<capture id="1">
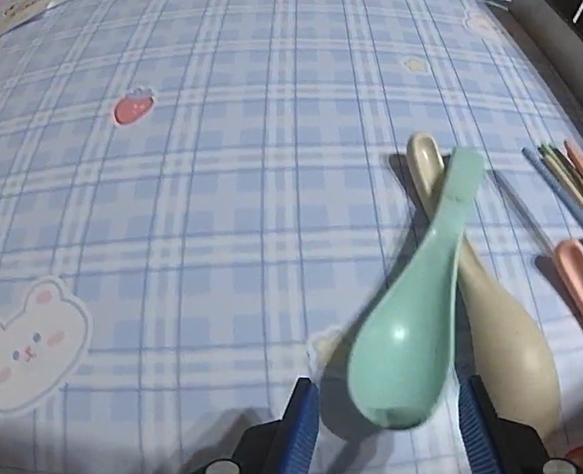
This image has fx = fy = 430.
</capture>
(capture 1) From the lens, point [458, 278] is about 16.9 cm away.
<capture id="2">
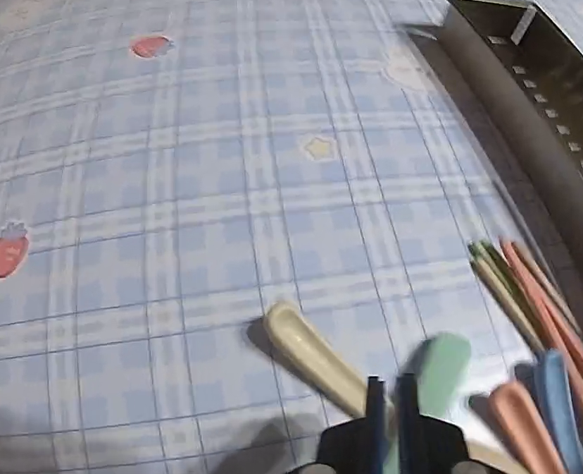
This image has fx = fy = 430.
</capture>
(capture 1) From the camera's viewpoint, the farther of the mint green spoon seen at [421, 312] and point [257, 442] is the mint green spoon seen at [421, 312].
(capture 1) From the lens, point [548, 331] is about 16.2 cm away.
